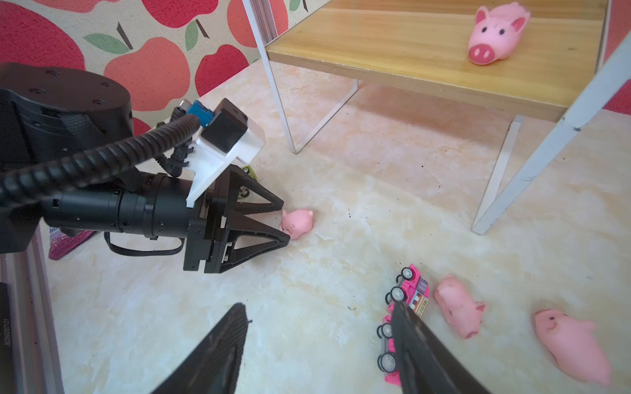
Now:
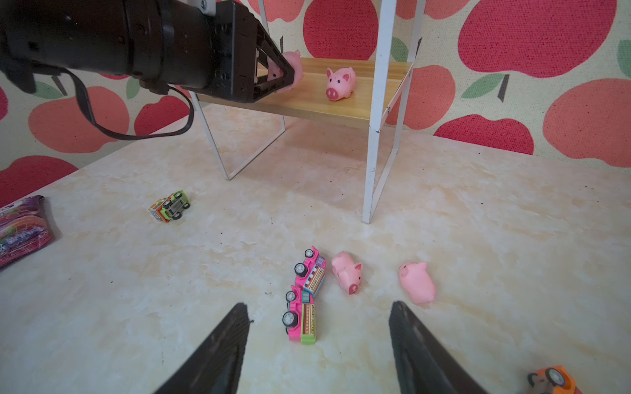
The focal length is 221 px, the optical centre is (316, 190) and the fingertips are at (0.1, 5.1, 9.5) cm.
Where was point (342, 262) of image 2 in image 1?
[457, 296]
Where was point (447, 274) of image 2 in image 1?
[615, 335]
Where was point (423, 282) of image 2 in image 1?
[588, 351]
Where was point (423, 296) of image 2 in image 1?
[588, 371]
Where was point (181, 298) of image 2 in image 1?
[256, 293]
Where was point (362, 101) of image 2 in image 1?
[536, 68]
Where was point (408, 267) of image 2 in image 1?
[558, 319]
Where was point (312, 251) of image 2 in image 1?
[412, 272]
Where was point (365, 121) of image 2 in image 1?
[555, 109]
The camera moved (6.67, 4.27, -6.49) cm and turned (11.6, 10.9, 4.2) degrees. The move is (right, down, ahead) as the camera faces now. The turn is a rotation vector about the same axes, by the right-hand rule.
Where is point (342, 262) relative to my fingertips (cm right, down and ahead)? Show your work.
In image 1: (457, 296)
Lens distortion: small
Without the rotation = (457, 296) rotated by (-11.6, -10.9, -4.2) degrees = (425, 333)
Disparity in x = 425 - 342 = 83 px
Pixels from centre = 425 - 316 = 109 px
Depth = (focal length × move right - pixels from centre × move ahead) / disparity = (221 × 6.67 - 109 × (-6.49)) / 83 = (1474.07 - (-707.41)) / 83 = 2181.48 / 83 = 26.3 cm
Right of the camera ≈ 3.1 cm
Down from the camera ≈ 8.0 cm
Offset = (right, down, depth) - fingertips = (3.1, 8.0, 26.3) - (0.1, 5.1, 9.5) = (3.0, 2.9, 16.8) cm
Between the fingers? no
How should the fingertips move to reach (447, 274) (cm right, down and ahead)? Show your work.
In image 1: (615, 335)
Lens distortion: small
Without the rotation = (615, 335) rotated by (-11.6, -10.9, -4.2) degrees = (558, 346)
Disparity in x = 558 - 447 = 111 px
Pixels from centre = 558 - 316 = 242 px
Depth = (focal length × move right - pixels from centre × move ahead) / disparity = (221 × 6.67 - 242 × (-6.49)) / 111 = (1474.07 - (-1570.58)) / 111 = 3044.65 / 111 = 27.4 cm
Right of the camera ≈ 16.2 cm
Down from the camera ≈ 9.8 cm
Offset = (right, down, depth) - fingertips = (16.2, 9.8, 27.4) - (0.1, 5.1, 9.5) = (16.1, 4.7, 17.9) cm
Between the fingers? no
